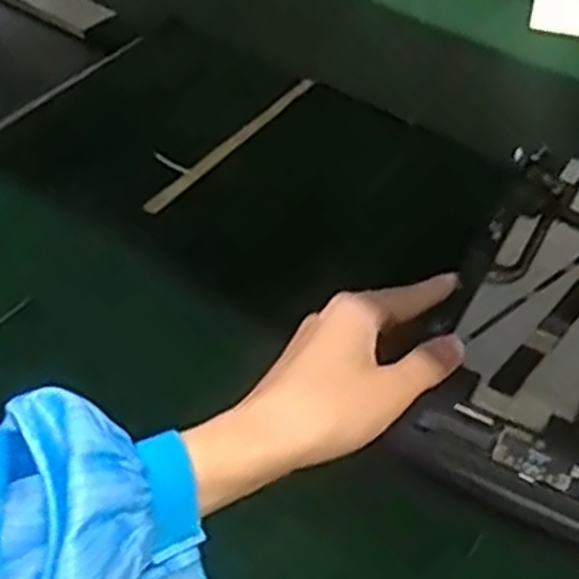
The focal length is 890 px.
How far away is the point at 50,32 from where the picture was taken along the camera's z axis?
0.83 metres

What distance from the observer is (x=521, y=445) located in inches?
16.10

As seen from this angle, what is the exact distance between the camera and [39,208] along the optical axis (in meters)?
0.63

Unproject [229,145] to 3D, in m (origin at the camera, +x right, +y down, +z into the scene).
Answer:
(-0.043, -0.106, 0.662)

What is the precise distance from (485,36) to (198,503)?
615 mm

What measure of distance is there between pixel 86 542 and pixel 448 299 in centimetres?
23.8

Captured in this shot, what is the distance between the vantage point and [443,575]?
41.9cm

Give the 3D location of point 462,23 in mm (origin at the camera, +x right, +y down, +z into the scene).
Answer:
(164, -251, 836)

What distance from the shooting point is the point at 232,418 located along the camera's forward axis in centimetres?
37.2

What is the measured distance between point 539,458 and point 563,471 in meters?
0.01

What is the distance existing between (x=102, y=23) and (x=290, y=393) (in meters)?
0.54

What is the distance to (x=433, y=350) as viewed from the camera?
42.7cm

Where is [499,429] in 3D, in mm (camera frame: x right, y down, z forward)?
(101, 67, 415)

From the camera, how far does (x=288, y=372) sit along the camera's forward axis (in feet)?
1.27

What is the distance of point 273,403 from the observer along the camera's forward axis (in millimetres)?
377

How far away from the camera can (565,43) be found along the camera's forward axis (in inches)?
32.54
